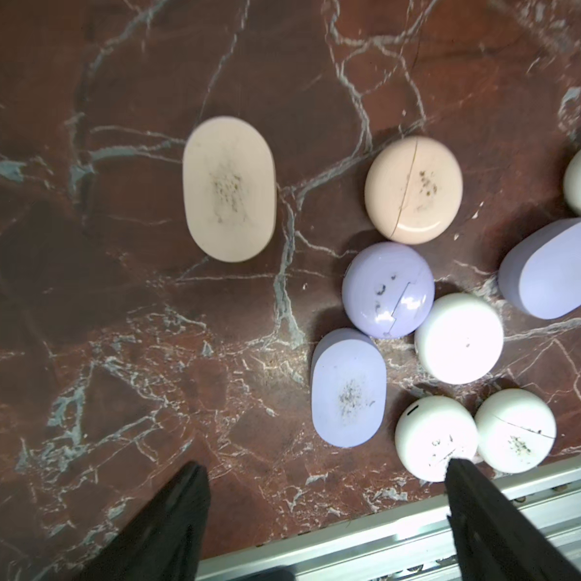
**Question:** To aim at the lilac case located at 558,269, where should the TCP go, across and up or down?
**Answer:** right: 122 mm; up: 19 mm

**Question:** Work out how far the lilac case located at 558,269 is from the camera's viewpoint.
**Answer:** 171 mm

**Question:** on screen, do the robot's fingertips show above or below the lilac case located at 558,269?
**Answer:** below

